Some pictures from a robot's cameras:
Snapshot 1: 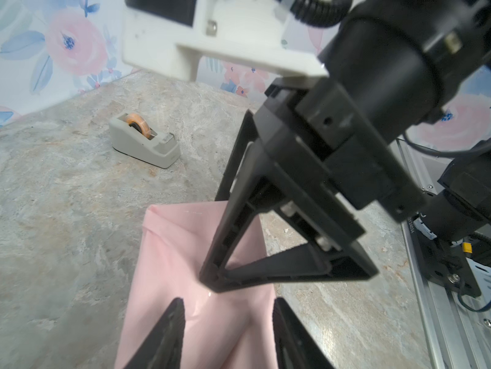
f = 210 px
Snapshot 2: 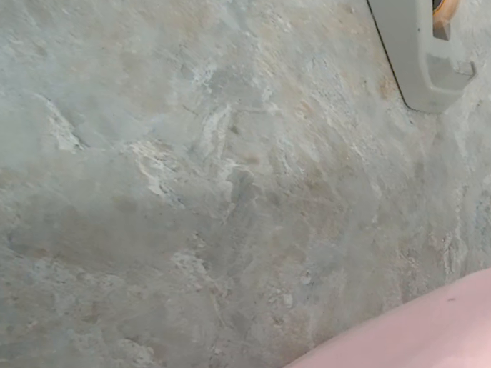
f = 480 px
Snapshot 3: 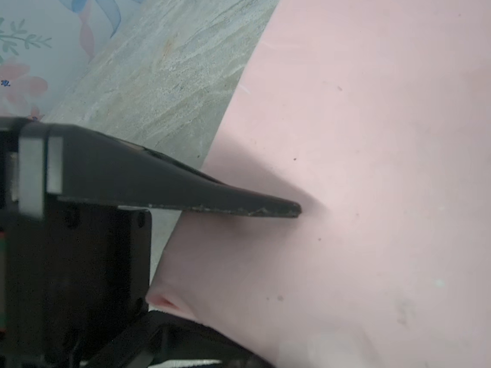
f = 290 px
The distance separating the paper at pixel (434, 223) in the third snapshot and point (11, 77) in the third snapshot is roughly sixty-eight centimetres.
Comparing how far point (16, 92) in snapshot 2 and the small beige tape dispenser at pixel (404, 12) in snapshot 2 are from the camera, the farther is the small beige tape dispenser at pixel (404, 12) in snapshot 2.
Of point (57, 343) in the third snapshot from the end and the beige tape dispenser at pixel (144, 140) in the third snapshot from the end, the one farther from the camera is the beige tape dispenser at pixel (144, 140) in the third snapshot from the end.
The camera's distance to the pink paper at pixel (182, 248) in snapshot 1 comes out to twelve centimetres.
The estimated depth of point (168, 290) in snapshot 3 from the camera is twelve centimetres.
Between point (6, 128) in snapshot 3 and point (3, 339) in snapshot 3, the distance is six centimetres.
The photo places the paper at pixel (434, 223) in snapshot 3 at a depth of nine centimetres.
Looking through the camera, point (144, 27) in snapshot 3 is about forty-nine centimetres away.
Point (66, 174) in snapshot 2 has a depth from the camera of twenty-three centimetres.
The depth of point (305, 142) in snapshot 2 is twenty-nine centimetres.
